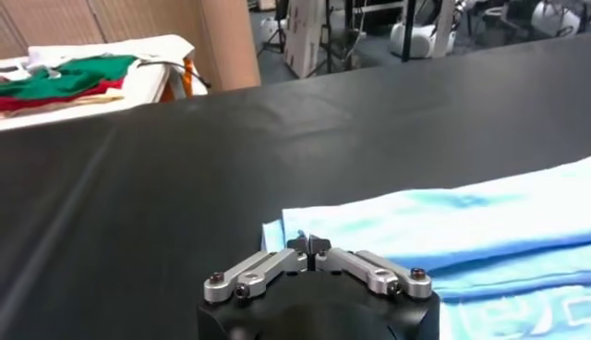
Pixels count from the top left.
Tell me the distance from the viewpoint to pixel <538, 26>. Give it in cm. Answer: 167.0 centimeters
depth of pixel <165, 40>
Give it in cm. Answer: 94.1 centimeters
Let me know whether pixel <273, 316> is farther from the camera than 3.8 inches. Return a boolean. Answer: true
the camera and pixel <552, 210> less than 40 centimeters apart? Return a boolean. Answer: true
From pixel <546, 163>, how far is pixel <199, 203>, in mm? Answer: 370 millimeters
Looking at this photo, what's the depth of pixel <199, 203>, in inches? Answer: 12.6 inches
